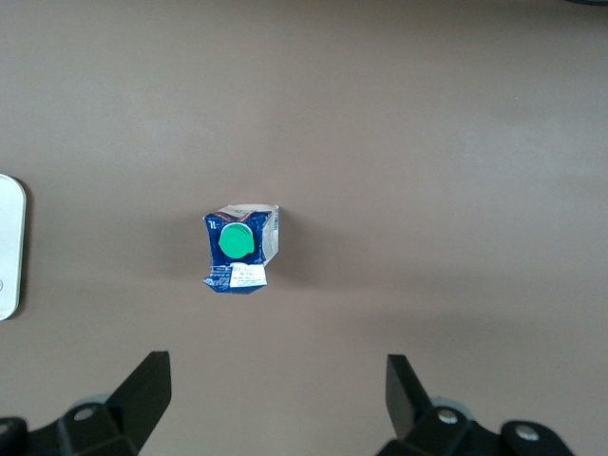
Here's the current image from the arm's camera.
Range to the spot at pixel column 572, row 42?
A) 289.0 centimetres
B) 163.4 centimetres
C) 92.4 centimetres
D) 52.3 centimetres
Answer: D
Using depth, how far is the spot at pixel column 95, row 382 from the spot at pixel column 223, row 93?
A) 79.2 centimetres
B) 128.7 centimetres
C) 209.3 centimetres
D) 48.7 centimetres
Answer: D
What distance separates the spot at pixel column 49, row 225 from the camera?
A) 54.1 centimetres
B) 88.2 centimetres
Answer: A
What is the depth value of the spot at pixel column 95, row 382?
A) 57.3 centimetres
B) 125.8 centimetres
Answer: A
Give the depth of the spot at pixel column 404, row 249 relative to the camera.
A) 16.6 centimetres
B) 55.6 centimetres
C) 30.4 centimetres
Answer: B
How far back from the lens is the spot at pixel column 449, row 174?
A) 29.8 centimetres
B) 54.3 centimetres
Answer: B
